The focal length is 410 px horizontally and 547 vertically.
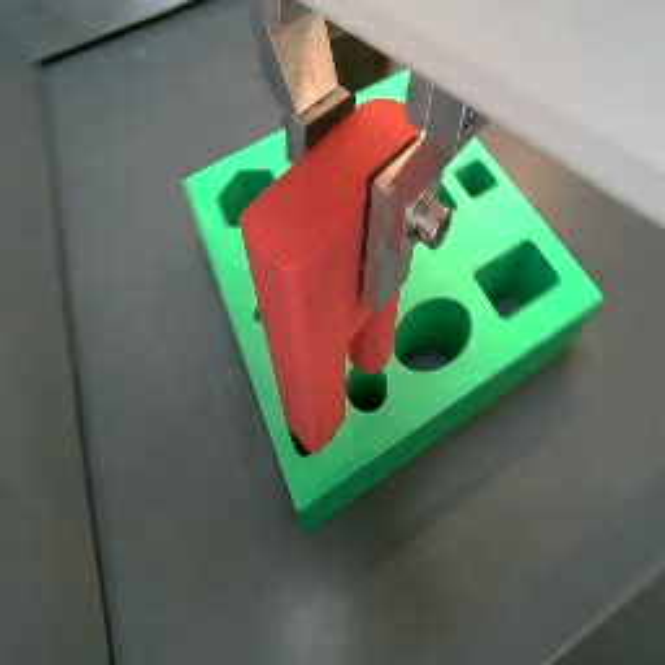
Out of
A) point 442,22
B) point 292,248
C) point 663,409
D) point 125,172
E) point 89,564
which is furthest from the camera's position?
point 125,172

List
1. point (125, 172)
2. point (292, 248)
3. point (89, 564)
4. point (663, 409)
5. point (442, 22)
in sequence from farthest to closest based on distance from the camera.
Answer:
point (125, 172) > point (663, 409) > point (89, 564) > point (292, 248) > point (442, 22)

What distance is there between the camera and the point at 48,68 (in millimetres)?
508

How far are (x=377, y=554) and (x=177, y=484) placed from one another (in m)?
0.146

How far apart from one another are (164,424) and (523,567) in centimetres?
26.2

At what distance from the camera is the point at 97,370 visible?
33.3 centimetres

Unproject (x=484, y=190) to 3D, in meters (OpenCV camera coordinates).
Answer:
(0.133, -0.091, 0.338)

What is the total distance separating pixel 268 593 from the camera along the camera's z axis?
0.261m

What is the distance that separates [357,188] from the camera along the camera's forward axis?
12.3 cm

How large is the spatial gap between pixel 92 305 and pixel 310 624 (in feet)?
0.895

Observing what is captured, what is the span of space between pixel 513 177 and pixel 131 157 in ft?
1.288

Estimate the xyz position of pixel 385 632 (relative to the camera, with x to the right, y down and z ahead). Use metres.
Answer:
(0.038, 0.138, 0.249)

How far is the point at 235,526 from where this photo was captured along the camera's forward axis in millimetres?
279

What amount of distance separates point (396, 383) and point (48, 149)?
17.03 inches

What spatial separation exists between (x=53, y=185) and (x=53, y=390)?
205 millimetres

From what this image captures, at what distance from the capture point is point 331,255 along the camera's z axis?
122 mm

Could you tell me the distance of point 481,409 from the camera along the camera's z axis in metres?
0.299

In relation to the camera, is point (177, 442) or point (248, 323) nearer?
point (248, 323)

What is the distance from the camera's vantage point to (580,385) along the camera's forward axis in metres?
0.304

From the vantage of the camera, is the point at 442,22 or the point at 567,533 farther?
the point at 567,533

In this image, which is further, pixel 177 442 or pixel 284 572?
pixel 177 442

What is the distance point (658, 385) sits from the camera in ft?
0.987

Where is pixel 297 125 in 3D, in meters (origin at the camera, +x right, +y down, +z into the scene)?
(-0.009, -0.051, 0.131)
